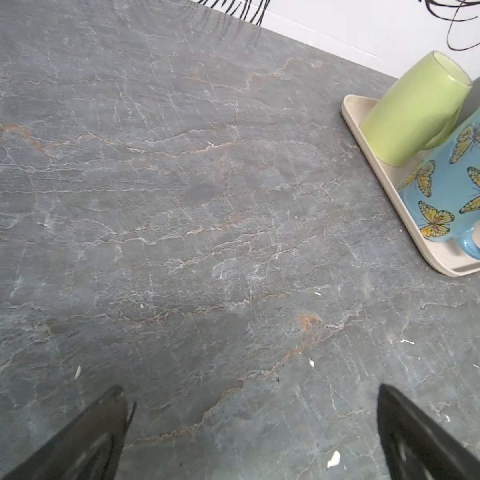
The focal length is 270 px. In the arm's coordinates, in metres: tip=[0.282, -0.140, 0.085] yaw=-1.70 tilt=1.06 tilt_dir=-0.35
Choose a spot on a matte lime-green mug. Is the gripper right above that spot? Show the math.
Matte lime-green mug: pixel (412, 108)
Spot straight below the gripper: (202, 404)
Offset right in the image ≈ 0.201 m
Offset up in the image ≈ 0.279 m
Image right, in the arm's axes = (cos(yaw), sin(yaw)) = (cos(-1.70), sin(-1.70)) = (-0.129, -0.992)
Image up, in the arm's axes = (-sin(yaw), cos(yaw)) = (0.992, -0.129)
Move = offset right * image right + offset up * image up = 0.201 * (-0.129, -0.992) + 0.279 * (0.992, -0.129) = (0.251, -0.235) m
Target = tip + move = (0.282, -0.140) + (0.251, -0.235) = (0.533, -0.375) m
Length of the move = sqrt(0.251^2 + (-0.235)^2) = 0.344 m
Lined up (within 0.02 m)? 0.344 >= 0.02, so no
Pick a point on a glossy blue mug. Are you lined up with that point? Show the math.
Glossy blue mug: pixel (470, 183)
Spot straight below the gripper: (202, 404)
Offset right in the image ≈ 0.231 m
Offset up in the image ≈ 0.178 m
Image right, in the arm's axes = (cos(yaw), sin(yaw)) = (cos(-1.70), sin(-1.70)) = (-0.129, -0.992)
Image up, in the arm's axes = (-sin(yaw), cos(yaw)) = (0.992, -0.129)
Move = offset right * image right + offset up * image up = 0.231 * (-0.129, -0.992) + 0.178 * (0.992, -0.129) = (0.147, -0.252) m
Target = tip + move = (0.282, -0.140) + (0.147, -0.252) = (0.429, -0.392) m
Length of the move = sqrt(0.147^2 + (-0.252)^2) = 0.292 m
Lined up (within 0.02 m)? 0.292 >= 0.02, so no
